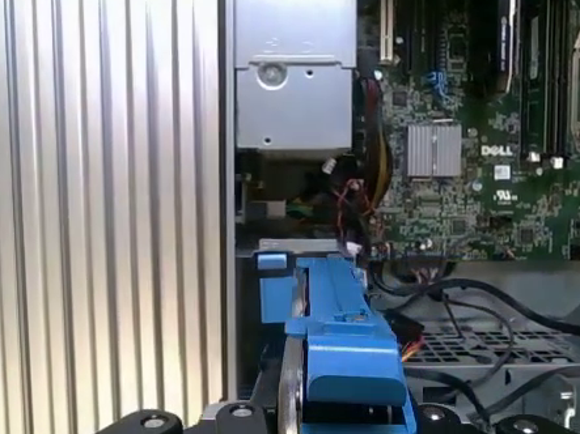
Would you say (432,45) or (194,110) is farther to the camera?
(194,110)

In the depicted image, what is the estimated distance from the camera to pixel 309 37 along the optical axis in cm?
27.6

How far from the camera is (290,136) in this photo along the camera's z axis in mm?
280

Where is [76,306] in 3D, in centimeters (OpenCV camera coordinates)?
(-19.0, 8.0, 45.4)

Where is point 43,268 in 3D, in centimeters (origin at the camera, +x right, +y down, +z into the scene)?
(-22.0, 4.6, 45.5)

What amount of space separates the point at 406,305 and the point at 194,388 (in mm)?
204

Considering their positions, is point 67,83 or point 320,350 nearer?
point 320,350

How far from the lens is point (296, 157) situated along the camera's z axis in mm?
310

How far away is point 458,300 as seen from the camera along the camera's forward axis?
44.4 cm

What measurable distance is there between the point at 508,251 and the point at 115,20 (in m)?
0.390

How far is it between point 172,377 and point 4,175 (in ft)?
0.760

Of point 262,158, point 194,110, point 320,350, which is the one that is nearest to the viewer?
point 320,350

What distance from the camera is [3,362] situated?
45.8 centimetres

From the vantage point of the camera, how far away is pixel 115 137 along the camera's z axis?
0.447 metres

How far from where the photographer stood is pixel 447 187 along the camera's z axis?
43.0 cm

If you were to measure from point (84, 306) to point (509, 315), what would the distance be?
37.4cm

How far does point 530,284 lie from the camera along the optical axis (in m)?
0.445

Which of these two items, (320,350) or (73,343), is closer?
(320,350)

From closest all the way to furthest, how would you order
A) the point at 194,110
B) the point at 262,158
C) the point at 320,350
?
the point at 320,350 < the point at 262,158 < the point at 194,110

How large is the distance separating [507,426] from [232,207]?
198 millimetres

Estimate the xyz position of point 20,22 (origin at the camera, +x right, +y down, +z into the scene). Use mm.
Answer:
(-232, -167, 436)

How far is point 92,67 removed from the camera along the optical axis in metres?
0.440
